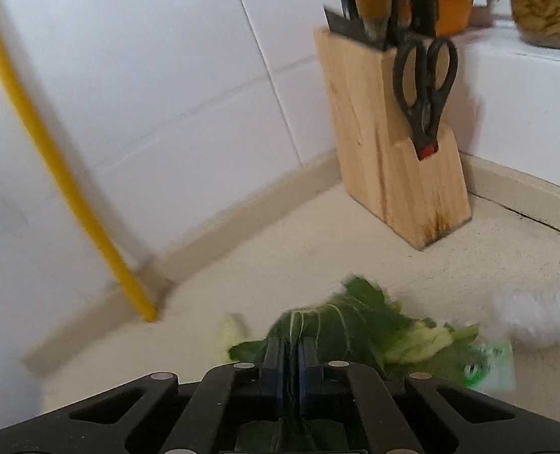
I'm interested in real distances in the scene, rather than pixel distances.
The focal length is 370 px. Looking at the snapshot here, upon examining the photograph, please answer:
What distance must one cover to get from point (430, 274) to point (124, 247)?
34.3 cm

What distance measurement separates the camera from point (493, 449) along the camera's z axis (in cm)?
5.1

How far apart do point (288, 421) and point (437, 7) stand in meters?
0.309

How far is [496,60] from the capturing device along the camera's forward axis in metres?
0.312

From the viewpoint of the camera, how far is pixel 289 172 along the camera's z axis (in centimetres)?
51.0

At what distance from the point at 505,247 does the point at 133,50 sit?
0.428 m

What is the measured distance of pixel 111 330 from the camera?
439mm

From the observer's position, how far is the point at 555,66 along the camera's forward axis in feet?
0.846

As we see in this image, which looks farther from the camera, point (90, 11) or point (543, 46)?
point (90, 11)

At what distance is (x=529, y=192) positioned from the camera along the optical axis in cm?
33.3

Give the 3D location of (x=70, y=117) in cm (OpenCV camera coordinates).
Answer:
(-21.8, -11.8, 34.2)

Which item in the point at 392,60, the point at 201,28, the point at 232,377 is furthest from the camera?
the point at 201,28

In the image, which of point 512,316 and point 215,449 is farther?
point 512,316

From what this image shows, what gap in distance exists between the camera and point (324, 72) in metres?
0.372

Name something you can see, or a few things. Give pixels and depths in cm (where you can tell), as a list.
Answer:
- large green leaf (345, 323)
- crumpled plastic bag (557, 307): 21.2 cm

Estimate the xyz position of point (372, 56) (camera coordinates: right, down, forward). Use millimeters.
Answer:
(71, -136, 272)

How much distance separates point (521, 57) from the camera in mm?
286

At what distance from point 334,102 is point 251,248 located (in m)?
0.209
